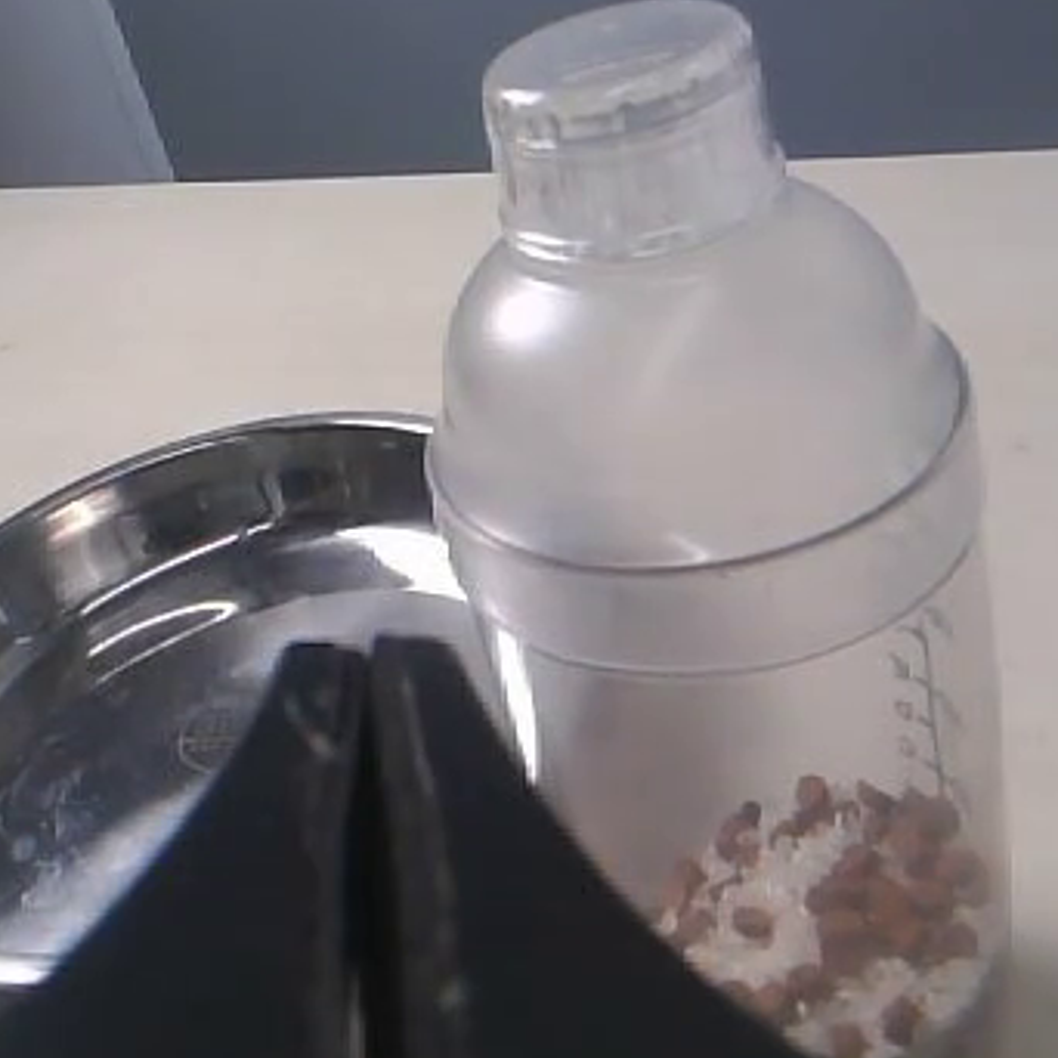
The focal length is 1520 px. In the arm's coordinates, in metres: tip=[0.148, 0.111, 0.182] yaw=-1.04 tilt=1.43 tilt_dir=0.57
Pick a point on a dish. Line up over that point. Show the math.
Dish: at (63, 716)
Spot straight below the gripper: below the image
Gap right in the image: about -0.118 m
Gap up in the image: about 0.190 m
Image right, in the arm's axes = (cos(yaw), sin(yaw)) = (cos(-1.04), sin(-1.04)) = (0.506, -0.862)
Image up, in the arm's axes = (-sin(yaw), cos(yaw)) = (0.862, 0.506)
Move = gap right * image right + gap up * image up = -0.118 * (0.506, -0.862) + 0.190 * (0.862, 0.506) = (0.104, 0.198) m
Goal = tip + move = (0.148, 0.111) + (0.104, 0.198) = (0.252, 0.309) m
Distance to move = sqrt(0.104^2 + 0.198^2) = 0.224 m
Lined up already (within 0.02 m)? 0.224 >= 0.02, so no
